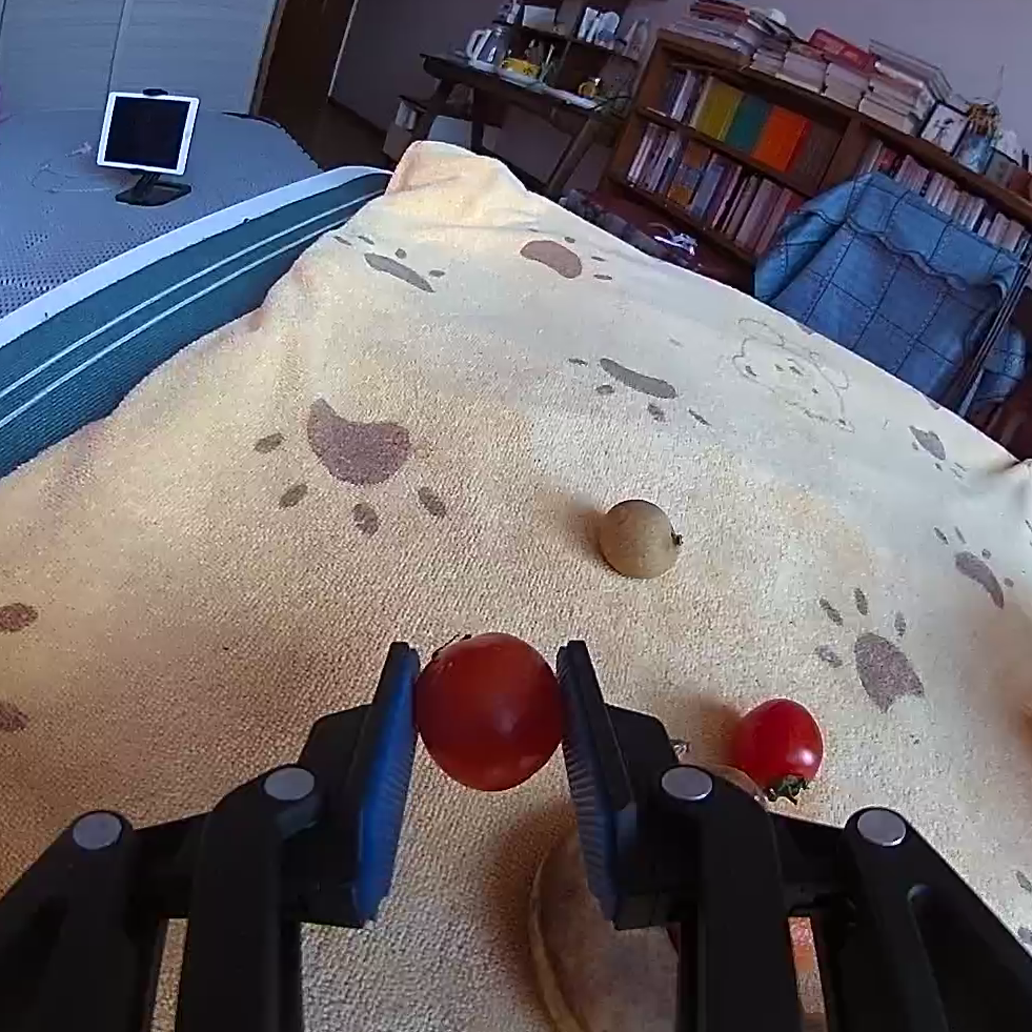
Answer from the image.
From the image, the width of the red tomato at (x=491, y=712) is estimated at 2.7 centimetres.
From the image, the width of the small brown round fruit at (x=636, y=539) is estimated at 2.7 centimetres.
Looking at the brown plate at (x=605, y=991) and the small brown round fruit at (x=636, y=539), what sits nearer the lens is the brown plate.
